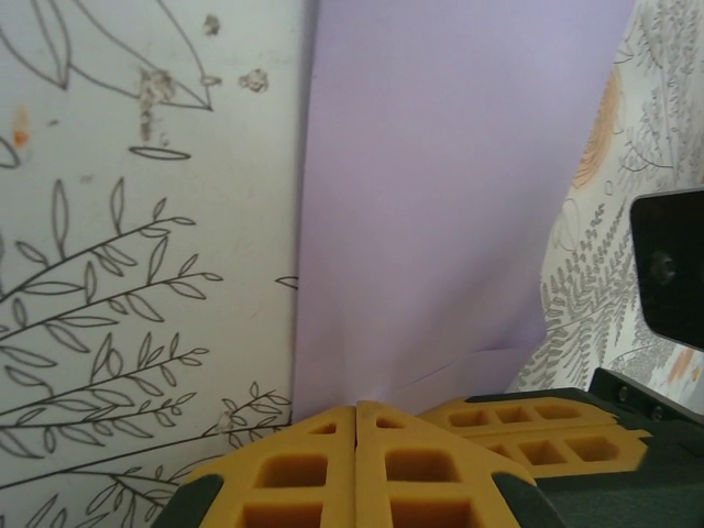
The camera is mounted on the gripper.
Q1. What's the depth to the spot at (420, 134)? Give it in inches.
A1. Approx. 3.6 inches

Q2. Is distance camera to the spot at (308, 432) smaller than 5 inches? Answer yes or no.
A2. Yes

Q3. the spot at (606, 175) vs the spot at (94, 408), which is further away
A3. The spot at (606, 175)

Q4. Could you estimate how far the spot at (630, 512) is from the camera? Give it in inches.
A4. Approx. 3.1 inches

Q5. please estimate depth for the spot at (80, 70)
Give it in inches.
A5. Approx. 2.0 inches

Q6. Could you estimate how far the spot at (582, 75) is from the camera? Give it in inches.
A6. Approx. 4.9 inches

